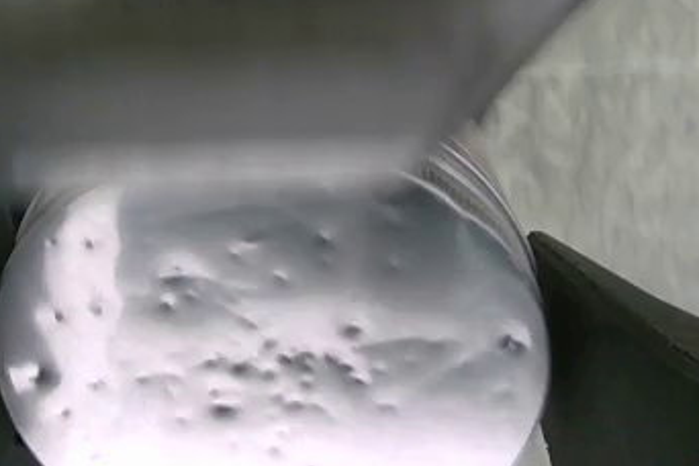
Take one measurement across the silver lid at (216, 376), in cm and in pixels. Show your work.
Physical size ≈ 7.8 cm
Opposite edges: (3, 393), (545, 350)
Apparent size = sqrt((545 - 3)^2 + (393 - 350)^2) = 544 px
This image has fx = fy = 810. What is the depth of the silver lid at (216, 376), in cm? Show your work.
Depth = focal length * physical size / apparent size = 810 * 7.8 / 544 = 11.6 cm
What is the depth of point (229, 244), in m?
0.11
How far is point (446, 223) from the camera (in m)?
0.11
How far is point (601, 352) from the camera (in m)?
0.11
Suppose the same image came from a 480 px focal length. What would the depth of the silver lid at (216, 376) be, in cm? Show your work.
Depth = focal length * physical size / apparent size = 480 * 7.8 / 544 = 6.9 cm
